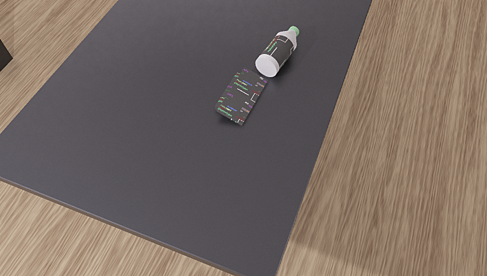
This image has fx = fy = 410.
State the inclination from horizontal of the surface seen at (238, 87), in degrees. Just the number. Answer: 18
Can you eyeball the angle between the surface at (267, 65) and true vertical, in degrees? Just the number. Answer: 0
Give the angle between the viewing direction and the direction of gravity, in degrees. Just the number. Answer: 34
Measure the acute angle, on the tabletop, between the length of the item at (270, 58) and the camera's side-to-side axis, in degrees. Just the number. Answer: 59
